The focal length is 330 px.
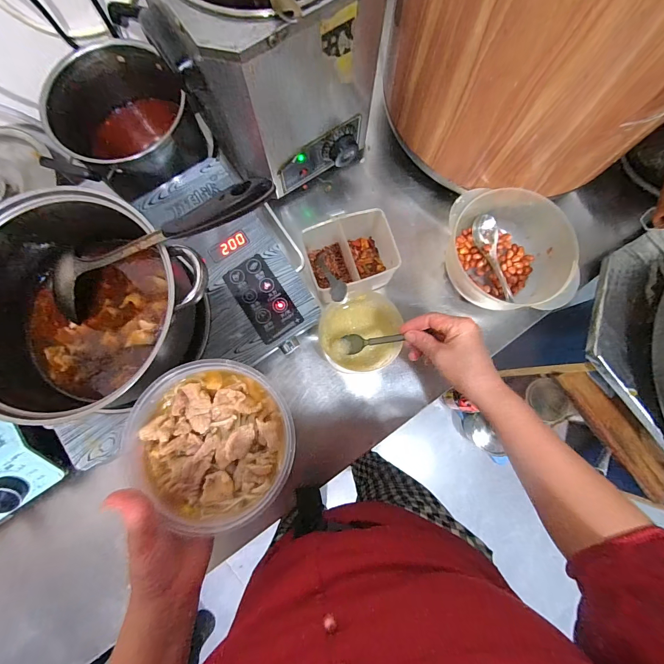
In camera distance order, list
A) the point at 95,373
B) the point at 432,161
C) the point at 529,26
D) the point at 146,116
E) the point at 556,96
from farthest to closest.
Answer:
1. the point at 146,116
2. the point at 432,161
3. the point at 95,373
4. the point at 556,96
5. the point at 529,26

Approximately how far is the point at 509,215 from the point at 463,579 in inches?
18.67

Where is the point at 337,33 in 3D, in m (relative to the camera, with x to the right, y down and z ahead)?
(0.005, -0.294, 0.338)

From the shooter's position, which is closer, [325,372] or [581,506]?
[581,506]

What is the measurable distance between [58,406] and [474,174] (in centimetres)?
61.2

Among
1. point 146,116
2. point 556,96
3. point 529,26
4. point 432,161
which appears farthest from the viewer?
point 146,116

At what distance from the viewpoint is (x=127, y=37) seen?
0.481 meters

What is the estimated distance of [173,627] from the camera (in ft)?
0.904

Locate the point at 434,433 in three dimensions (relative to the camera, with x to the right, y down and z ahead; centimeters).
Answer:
(41.3, 41.4, 133.8)

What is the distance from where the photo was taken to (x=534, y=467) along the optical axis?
0.322m

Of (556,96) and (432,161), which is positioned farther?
(432,161)

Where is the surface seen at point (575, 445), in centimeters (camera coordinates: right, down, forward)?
(66.2, 31.1, 89.6)

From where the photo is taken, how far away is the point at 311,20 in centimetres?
30.6

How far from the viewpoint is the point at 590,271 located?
0.533 meters

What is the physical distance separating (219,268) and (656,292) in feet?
2.063

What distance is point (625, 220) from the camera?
575mm

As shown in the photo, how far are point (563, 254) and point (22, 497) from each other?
78.1 centimetres

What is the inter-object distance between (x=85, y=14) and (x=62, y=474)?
0.597m

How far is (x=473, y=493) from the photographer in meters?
1.239

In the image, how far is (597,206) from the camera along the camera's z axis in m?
0.589

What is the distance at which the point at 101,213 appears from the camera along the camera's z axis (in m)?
0.442

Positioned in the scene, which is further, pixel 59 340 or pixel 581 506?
pixel 59 340

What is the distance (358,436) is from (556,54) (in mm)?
456
